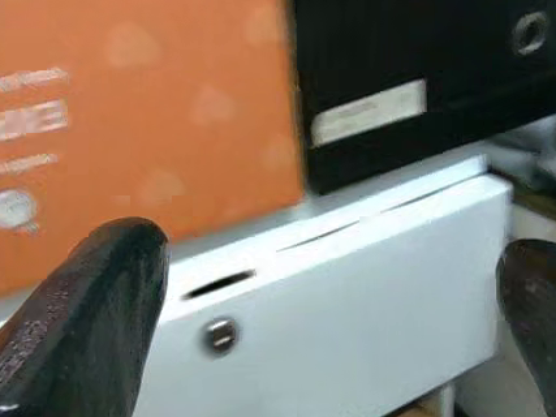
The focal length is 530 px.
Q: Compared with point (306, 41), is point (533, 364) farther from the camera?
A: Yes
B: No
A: B
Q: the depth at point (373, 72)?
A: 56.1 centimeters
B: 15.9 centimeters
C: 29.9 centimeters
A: C
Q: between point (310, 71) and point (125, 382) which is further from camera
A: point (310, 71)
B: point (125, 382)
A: A
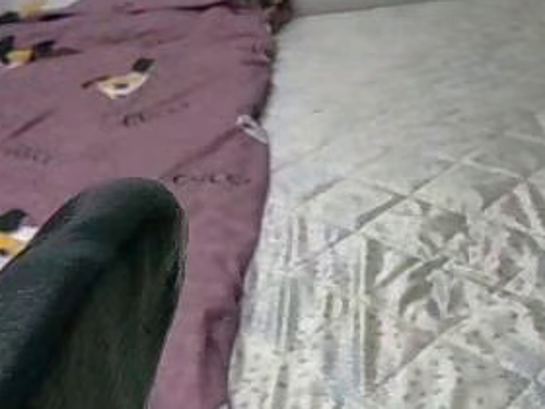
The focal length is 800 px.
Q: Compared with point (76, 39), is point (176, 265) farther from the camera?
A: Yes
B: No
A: B
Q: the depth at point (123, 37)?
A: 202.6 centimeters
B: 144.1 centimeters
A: B
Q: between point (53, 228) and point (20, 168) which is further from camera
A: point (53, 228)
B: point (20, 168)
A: B
